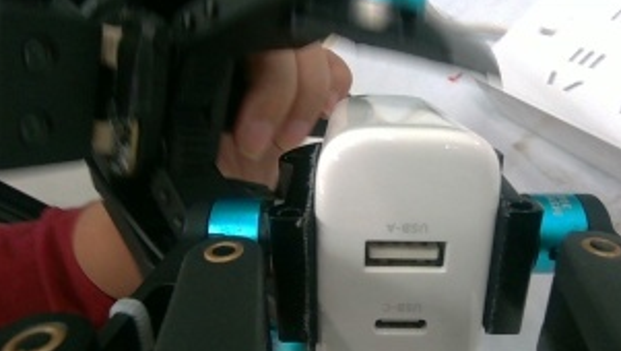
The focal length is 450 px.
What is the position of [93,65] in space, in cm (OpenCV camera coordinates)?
(-6.4, -3.3, 14.2)

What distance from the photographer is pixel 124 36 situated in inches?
5.51

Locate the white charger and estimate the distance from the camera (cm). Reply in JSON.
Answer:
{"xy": [407, 254], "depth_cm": 8.5}

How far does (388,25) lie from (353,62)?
36.2 centimetres

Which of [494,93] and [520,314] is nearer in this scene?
[520,314]

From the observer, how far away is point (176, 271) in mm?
83

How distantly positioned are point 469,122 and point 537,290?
122mm

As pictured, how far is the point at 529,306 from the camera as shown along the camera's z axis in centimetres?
17.4

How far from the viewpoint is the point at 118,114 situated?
0.146m

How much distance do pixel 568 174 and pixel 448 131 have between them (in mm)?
150

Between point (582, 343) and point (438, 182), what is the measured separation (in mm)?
35

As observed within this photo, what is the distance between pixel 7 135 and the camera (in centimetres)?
12.8

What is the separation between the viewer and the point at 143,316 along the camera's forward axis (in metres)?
0.074

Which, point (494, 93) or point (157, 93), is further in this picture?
point (494, 93)

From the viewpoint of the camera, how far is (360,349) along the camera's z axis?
90mm

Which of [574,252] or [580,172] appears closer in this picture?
[574,252]

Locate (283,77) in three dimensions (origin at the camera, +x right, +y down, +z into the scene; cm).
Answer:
(-0.9, -3.5, 16.4)

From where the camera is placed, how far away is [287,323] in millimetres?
91
